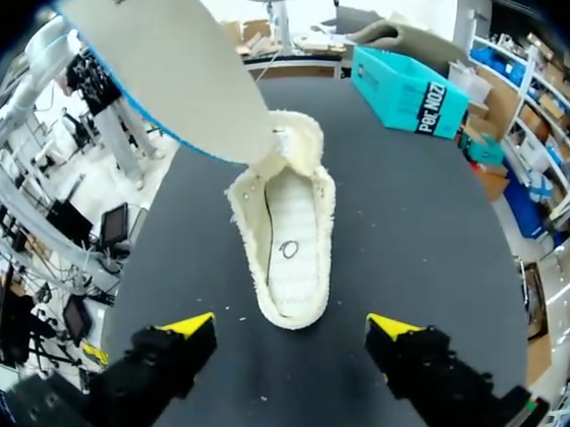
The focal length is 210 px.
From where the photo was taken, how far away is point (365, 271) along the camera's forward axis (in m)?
0.24

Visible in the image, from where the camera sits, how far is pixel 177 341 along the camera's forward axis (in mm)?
62

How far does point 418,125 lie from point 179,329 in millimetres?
566

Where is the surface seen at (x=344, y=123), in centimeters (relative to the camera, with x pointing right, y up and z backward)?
(13.5, 21.0, -44.9)

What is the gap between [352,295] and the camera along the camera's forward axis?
0.23m

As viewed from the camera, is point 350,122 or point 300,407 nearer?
point 300,407

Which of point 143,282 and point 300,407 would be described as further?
point 143,282

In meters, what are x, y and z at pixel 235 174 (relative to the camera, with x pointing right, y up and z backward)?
(-0.086, 0.069, -0.364)

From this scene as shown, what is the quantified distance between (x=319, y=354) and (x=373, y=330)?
144 mm

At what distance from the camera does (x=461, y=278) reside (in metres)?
0.22

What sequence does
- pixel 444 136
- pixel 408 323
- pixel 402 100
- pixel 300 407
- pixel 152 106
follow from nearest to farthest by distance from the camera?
1. pixel 152 106
2. pixel 300 407
3. pixel 408 323
4. pixel 402 100
5. pixel 444 136

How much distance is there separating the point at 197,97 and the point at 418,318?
11.72 inches

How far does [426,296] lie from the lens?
8.42 inches

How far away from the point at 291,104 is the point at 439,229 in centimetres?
46.0

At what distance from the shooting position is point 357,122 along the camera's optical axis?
0.45 meters

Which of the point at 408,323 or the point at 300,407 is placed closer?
the point at 300,407

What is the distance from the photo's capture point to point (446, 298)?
0.21 meters

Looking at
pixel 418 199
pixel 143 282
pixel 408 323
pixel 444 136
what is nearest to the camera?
pixel 408 323

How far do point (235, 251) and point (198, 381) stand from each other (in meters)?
0.18

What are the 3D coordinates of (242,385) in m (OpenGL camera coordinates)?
(-0.048, -0.185, -0.173)

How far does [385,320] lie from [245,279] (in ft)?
0.64

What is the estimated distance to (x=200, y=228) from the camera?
0.30 meters

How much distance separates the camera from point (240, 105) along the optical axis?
0.12 meters
